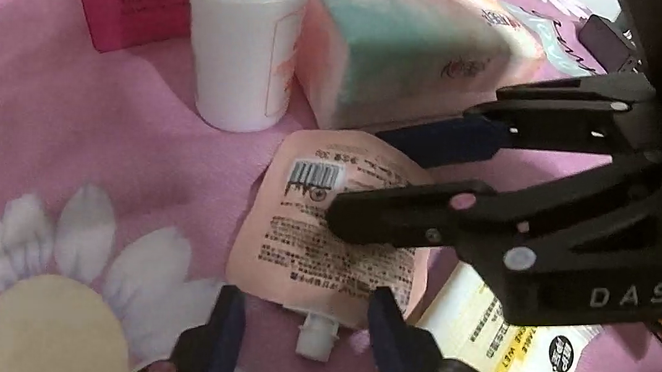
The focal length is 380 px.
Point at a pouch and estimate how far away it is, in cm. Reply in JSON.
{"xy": [321, 232], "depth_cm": 13.1}
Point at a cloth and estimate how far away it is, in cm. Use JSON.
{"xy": [11, 75], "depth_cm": 16.2}
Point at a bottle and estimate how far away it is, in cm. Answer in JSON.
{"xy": [252, 0], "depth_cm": 11.0}
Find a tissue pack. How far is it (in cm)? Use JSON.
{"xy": [413, 38], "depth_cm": 13.5}
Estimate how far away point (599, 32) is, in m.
0.284
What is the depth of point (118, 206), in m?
0.135
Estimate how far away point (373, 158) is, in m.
0.142
